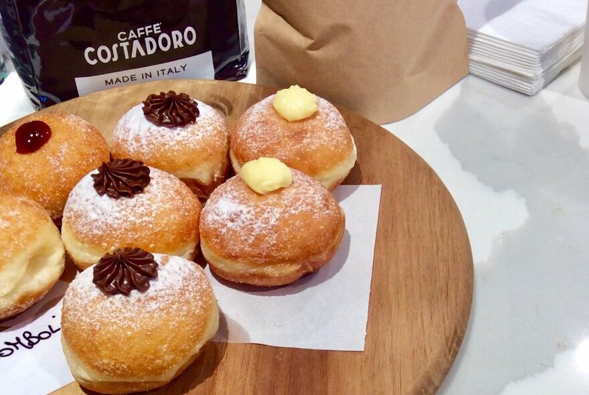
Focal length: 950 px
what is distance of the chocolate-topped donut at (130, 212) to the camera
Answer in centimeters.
About 55.6 cm from the camera.
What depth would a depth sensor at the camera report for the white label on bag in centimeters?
Approximately 72.5 cm.
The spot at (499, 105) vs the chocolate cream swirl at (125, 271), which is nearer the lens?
The chocolate cream swirl at (125, 271), it seems.
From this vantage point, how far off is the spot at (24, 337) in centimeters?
That's 54.2 cm.
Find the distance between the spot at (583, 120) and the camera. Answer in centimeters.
It's about 70.9 cm away.
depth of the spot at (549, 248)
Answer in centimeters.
About 60.2 cm.
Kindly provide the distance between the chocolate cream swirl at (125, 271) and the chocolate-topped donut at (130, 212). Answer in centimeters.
Somewhere around 5.8 cm.
